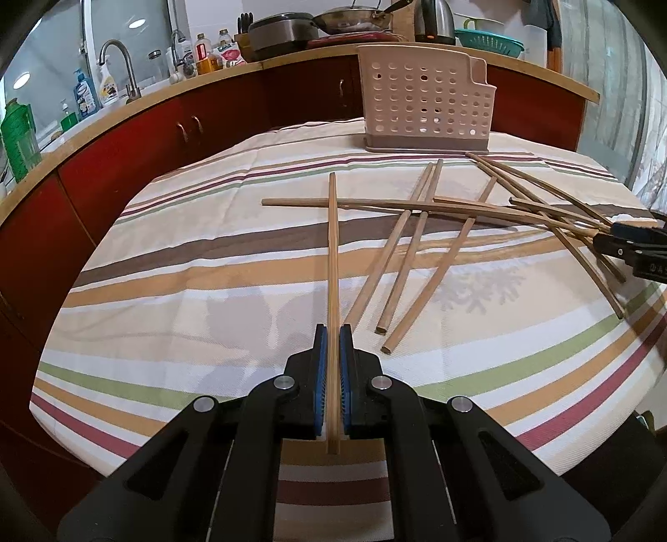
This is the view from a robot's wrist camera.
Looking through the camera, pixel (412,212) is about 207mm away.
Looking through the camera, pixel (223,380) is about 123mm away.
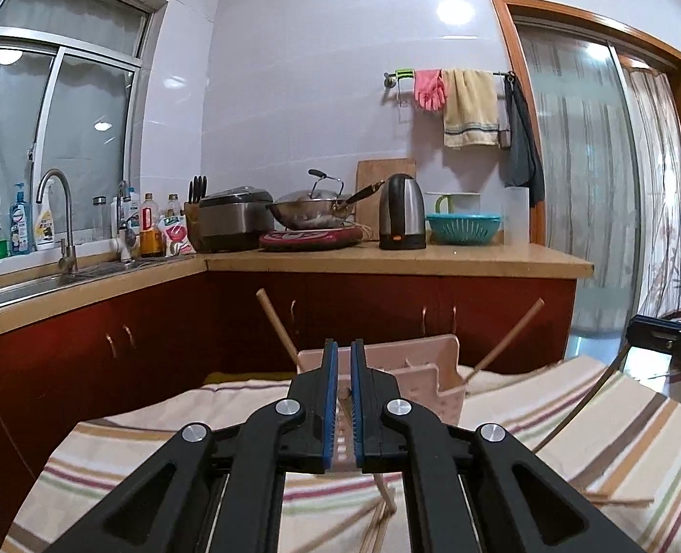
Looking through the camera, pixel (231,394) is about 488mm away.
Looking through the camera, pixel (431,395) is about 282mm away.
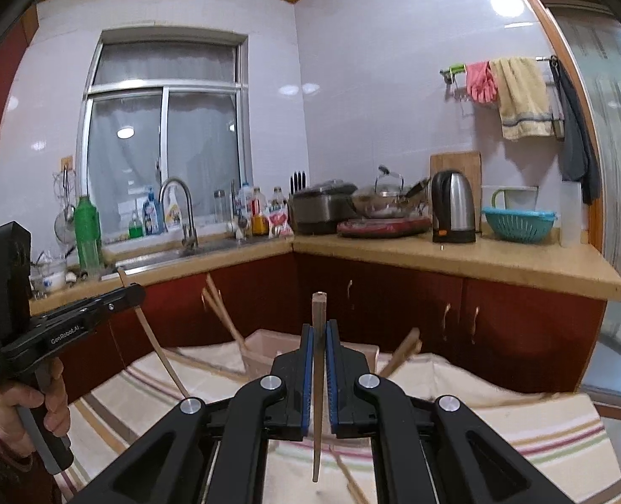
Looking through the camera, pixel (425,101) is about 1016mm away.
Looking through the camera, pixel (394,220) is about 906mm away.
